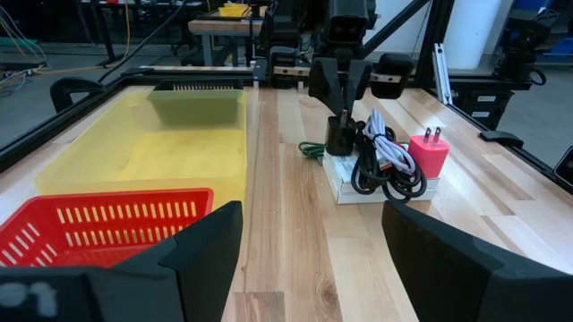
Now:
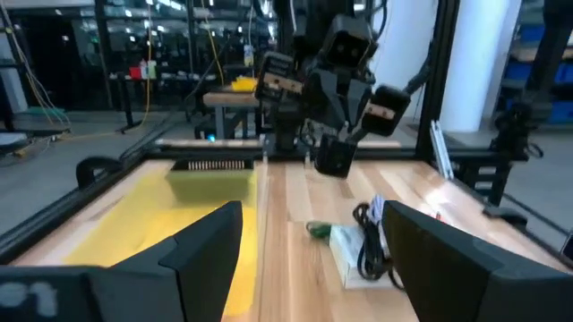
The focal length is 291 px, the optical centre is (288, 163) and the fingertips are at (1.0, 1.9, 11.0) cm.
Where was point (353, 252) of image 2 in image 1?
[346, 168]
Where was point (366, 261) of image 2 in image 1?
[360, 176]
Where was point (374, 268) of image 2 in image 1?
[368, 181]
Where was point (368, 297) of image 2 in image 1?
[361, 210]
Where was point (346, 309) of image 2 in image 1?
[338, 222]
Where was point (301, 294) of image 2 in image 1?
[293, 209]
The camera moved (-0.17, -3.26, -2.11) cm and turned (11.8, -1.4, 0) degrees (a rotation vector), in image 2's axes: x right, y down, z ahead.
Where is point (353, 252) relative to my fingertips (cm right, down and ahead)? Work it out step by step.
Match in image 1: (346, 168)
Lens distortion: small
Without the rotation = (346, 168) rotated by (-11.8, 1.4, 0) degrees = (355, 229)
Parallax in y = 229 - 252 = -23 px
Pixels from centre = 229 - 163 = 66 px
Depth = (focal length × move down - pixels from centre × move ahead) / parallax = (291 × (-3.26) - 66 × (-2.11)) / (-23) = (-948.66 - (-139.26)) / (-23) = -809.4 / (-23) = 35.2 cm
Right of the camera = (x - centre x) × depth / focal length = (353 - 288) × 35.2 / 291 = 7.9 cm
Down from the camera = (y - centre y) × depth / focal length = (252 - 163) × 35.2 / 291 = 10.8 cm
Offset = (right, down, depth) - fingertips = (7.9, 10.8, 35.2) - (1.0, 1.9, 11.0) = (6.9, 8.9, 24.2) cm
Between the fingers? no
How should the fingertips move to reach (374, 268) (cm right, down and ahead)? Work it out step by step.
Match in image 1: (368, 181)
Lens distortion: small
Without the rotation = (368, 181) rotated by (-11.8, 1.4, 0) degrees = (379, 243)
Parallax in y = 243 - 268 = -25 px
Pixels from centre = 243 - 163 = 80 px
Depth = (focal length × move down - pixels from centre × move ahead) / parallax = (291 × (-3.26) - 80 × (-2.11)) / (-25) = (-948.66 - (-168.8)) / (-25) = -779.86 / (-25) = 31.2 cm
Right of the camera ≈ 9.3 cm
Down from the camera ≈ 11.4 cm
Offset = (right, down, depth) - fingertips = (9.3, 11.4, 31.2) - (1.0, 1.9, 11.0) = (8.3, 9.5, 20.2) cm
Between the fingers? no
